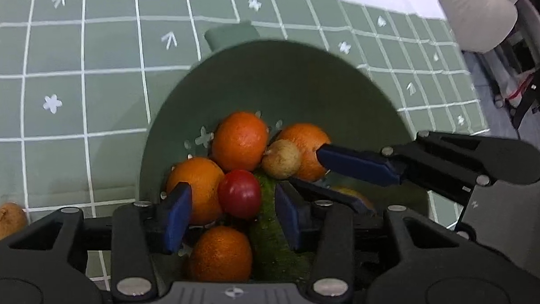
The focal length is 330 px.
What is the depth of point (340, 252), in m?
0.07
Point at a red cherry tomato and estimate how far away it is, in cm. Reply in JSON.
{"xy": [237, 191], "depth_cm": 19.2}
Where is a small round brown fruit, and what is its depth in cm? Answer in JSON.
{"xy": [282, 157], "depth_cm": 21.4}
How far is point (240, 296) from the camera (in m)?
0.06
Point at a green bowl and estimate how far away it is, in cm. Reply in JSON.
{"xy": [293, 82], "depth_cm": 23.9}
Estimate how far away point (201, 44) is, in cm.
28.1
